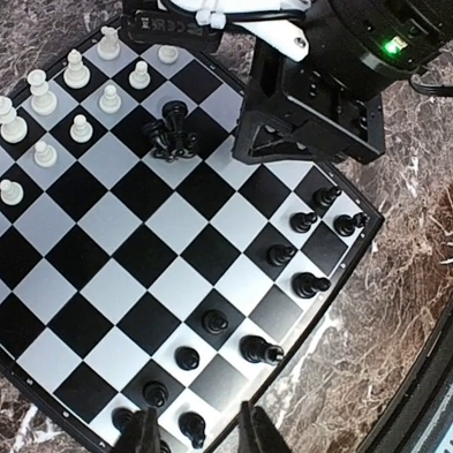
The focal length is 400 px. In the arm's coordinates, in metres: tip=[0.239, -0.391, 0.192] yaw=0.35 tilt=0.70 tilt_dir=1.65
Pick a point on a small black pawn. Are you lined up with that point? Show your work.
Small black pawn: at (306, 285)
Where the gripper would land if it went straight down: (143, 359)
Gap right in the image ≈ 0.111 m
Gap up in the image ≈ 0.047 m
Image right, in the arm's axes = (cos(yaw), sin(yaw)) = (cos(0.35), sin(0.35)) = (0.939, 0.343)
Image up, in the arm's axes = (-sin(yaw), cos(yaw)) = (-0.343, 0.939)
Move = gap right × image right + gap up × image up = 0.111 × (0.939, 0.343) + 0.047 × (-0.343, 0.939) = (0.088, 0.082) m
Target = tip + move = (0.239, -0.391) + (0.088, 0.082) = (0.327, -0.309) m
Distance to move = √(0.088² + 0.082²) = 0.120 m
Lined up (within 0.02 m)? 0.120 ≥ 0.02, so no
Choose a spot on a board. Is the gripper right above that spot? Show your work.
Board: at (92, 277)
Where the gripper would land if it went straight down: (143, 359)
Gap right in the image ≈ -0.033 m
Gap up in the image ≈ 0.055 m
Image right, in the arm's axes = (cos(yaw), sin(yaw)) = (cos(0.35), sin(0.35)) = (0.939, 0.343)
Image up, in the arm's axes = (-sin(yaw), cos(yaw)) = (-0.343, 0.939)
Move = gap right × image right + gap up × image up = -0.033 × (0.939, 0.343) + 0.055 × (-0.343, 0.939) = (-0.050, 0.040) m
Target = tip + move = (0.239, -0.391) + (-0.050, 0.040) = (0.189, -0.351) m
Distance to move = √((-0.050)² + 0.040²) = 0.064 m
Lined up (within 0.02 m)? 0.064 ≥ 0.02, so no
